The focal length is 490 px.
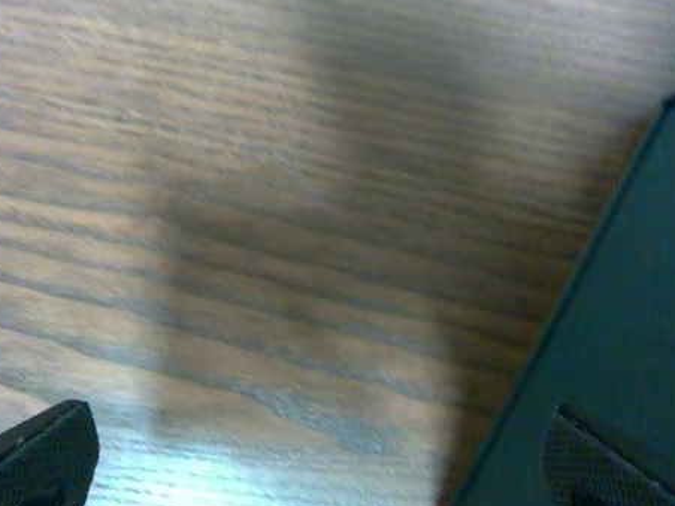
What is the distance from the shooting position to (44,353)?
152 mm

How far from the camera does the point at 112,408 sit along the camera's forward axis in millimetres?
152

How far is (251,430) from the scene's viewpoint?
157 millimetres

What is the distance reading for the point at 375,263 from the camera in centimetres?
17.2

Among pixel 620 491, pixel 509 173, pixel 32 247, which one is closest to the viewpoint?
pixel 620 491

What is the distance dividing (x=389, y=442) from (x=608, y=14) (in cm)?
19.0

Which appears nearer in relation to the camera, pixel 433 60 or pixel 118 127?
pixel 118 127

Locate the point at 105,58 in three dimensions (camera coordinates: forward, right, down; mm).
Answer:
(171, -84, -70)

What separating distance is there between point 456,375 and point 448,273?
35mm

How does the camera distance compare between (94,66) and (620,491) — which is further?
(94,66)

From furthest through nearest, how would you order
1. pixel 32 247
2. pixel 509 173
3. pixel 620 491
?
pixel 509 173, pixel 32 247, pixel 620 491

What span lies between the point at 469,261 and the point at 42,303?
0.481 ft

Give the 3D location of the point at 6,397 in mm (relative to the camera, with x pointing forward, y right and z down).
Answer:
(148, -106, 46)

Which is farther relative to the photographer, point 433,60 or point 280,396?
point 433,60

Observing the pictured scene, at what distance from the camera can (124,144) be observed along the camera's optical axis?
16.7cm

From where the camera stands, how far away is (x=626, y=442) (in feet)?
0.249

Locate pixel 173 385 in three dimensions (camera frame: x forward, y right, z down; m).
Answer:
(0.156, -0.054, 0.044)

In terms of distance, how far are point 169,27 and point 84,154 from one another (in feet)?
0.186

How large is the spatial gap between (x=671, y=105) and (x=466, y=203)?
0.280 feet

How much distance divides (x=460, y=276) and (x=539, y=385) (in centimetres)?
4.4

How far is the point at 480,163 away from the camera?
183 mm

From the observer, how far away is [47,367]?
0.151 metres

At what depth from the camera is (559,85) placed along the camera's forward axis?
0.193 metres
